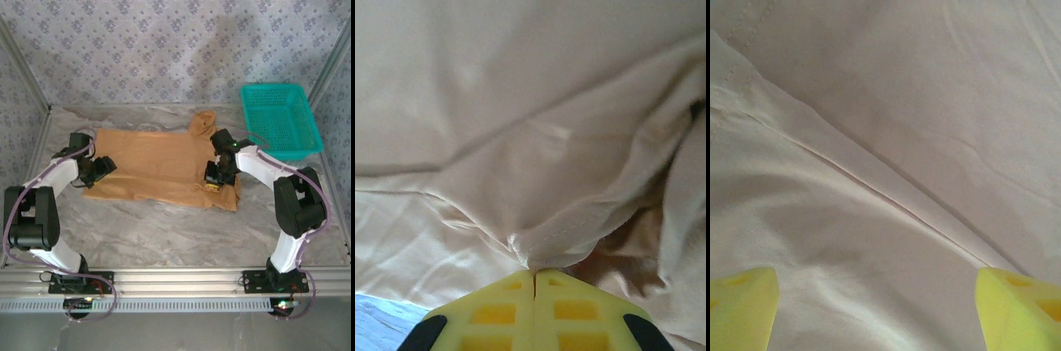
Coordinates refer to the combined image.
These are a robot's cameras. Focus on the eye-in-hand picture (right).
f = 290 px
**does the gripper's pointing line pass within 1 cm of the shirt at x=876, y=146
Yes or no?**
no

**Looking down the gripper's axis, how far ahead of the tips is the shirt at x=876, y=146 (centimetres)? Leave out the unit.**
6

